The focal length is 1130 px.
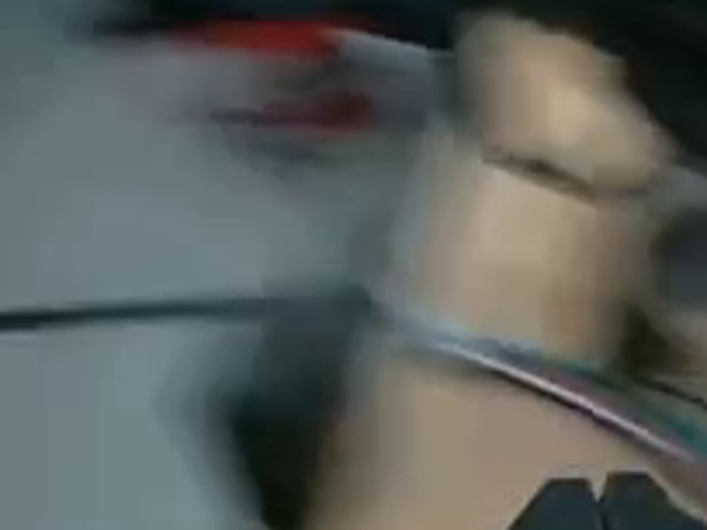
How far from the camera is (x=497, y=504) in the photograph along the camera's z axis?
322 mm

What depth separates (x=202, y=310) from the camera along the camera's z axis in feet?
6.598

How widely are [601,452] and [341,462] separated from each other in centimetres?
8.1

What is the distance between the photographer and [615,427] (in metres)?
0.334

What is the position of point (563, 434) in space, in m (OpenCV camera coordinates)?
(0.065, 0.052, 0.340)

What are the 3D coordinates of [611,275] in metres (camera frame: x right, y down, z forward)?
(0.088, 0.004, 0.376)

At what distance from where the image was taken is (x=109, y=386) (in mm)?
1886

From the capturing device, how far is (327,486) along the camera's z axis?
30.1 centimetres

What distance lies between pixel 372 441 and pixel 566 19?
0.126 m

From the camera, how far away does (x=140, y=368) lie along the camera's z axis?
190.5 centimetres

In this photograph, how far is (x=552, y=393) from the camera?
1.167ft

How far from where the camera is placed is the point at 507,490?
1.066ft

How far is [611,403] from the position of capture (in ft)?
1.124

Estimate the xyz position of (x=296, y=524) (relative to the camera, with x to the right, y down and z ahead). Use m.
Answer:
(-0.015, 0.071, 0.307)
